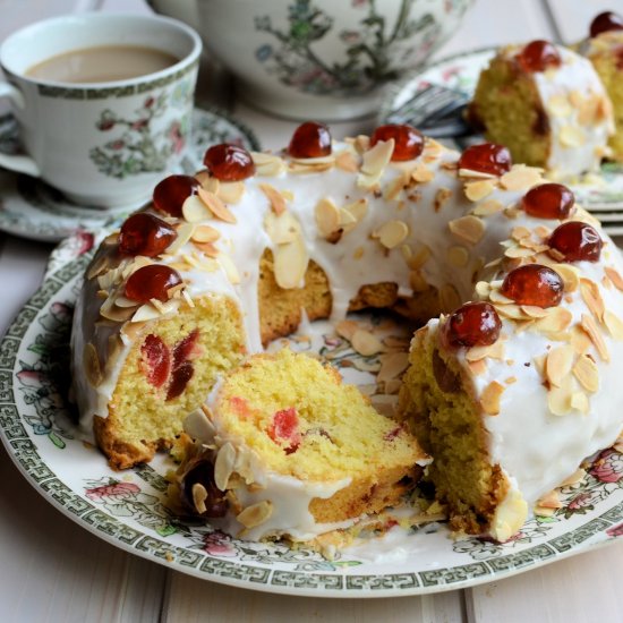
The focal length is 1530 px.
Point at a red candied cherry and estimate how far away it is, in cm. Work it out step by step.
Pixel: (534, 286)
Edges: (502, 282), (563, 289)
Apparent span = sqrt((563 - 502)^2 + (289 - 282)^2) = 61 px
Physical span: about 2.1 cm
Distance = focal length * physical span / apparent span = 1530 * 2.1 / 61 = 52.7 cm
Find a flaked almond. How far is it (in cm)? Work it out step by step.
Pixel: (595, 336)
Edges: (583, 314), (608, 360)
Apparent span = sqrt((608 - 583)^2 + (360 - 314)^2) = 52 px
Physical span: about 1.8 cm
Distance = focal length * physical span / apparent span = 1530 * 1.8 / 52 = 53.0 cm
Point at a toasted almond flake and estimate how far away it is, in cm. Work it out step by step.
Pixel: (290, 263)
Edges: (286, 288), (297, 237)
Apparent span = sqrt((297 - 286)^2 + (288 - 237)^2) = 52 px
Physical span: about 2.0 cm
Distance = focal length * physical span / apparent span = 1530 * 2.0 / 52 = 58.8 cm
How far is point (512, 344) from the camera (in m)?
0.506
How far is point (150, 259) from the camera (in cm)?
54.2
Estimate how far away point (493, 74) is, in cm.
70.7
